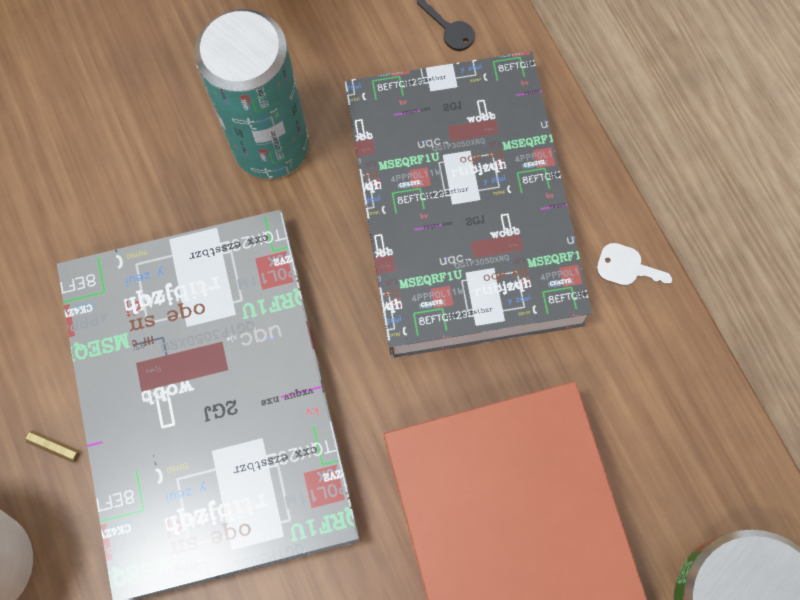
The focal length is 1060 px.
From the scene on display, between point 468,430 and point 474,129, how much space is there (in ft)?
0.67

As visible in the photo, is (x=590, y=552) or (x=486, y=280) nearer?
(x=590, y=552)

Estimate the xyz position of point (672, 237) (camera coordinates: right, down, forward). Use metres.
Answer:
(0.354, -0.081, 1.370)

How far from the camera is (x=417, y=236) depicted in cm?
67.7

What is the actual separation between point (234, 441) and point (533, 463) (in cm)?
18.1

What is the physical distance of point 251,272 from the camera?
0.68m

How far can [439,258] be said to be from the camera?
673mm

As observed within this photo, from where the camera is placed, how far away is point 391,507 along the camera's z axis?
0.66 meters

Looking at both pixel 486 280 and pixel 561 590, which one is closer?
pixel 561 590

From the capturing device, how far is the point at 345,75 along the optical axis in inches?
29.33

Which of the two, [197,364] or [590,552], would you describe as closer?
[590,552]

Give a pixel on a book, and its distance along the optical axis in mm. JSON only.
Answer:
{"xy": [465, 205], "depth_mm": 683}

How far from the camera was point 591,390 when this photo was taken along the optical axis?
2.219ft

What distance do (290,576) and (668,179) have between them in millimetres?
918

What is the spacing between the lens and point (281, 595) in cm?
64.4

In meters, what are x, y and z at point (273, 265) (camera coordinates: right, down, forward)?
(-0.081, -0.022, 0.677)

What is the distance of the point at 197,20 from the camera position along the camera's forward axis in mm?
760

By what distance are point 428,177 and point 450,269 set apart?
0.212 feet
